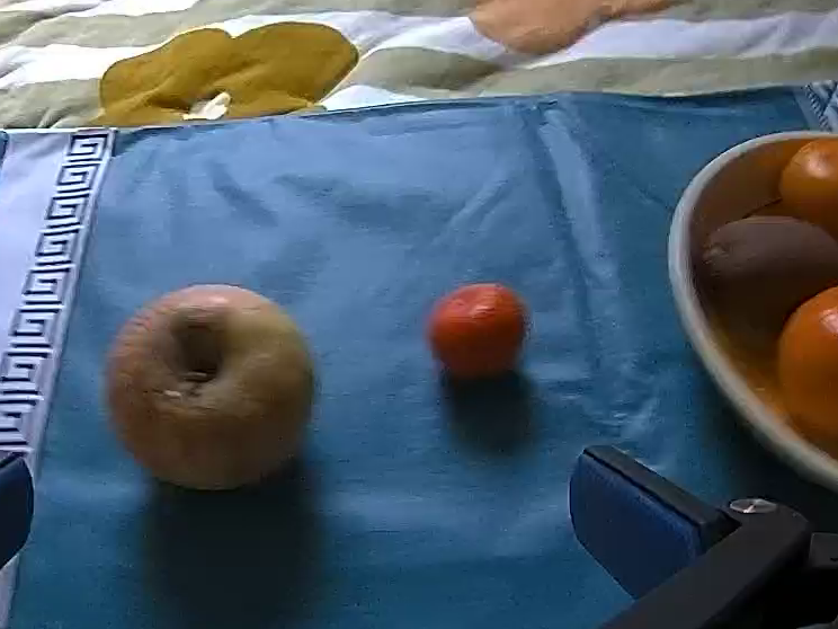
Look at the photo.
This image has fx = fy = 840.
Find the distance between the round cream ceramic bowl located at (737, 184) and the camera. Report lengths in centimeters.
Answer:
34.8cm.
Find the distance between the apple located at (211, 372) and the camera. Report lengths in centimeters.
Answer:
27.8cm.
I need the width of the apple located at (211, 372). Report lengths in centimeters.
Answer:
7.0cm.
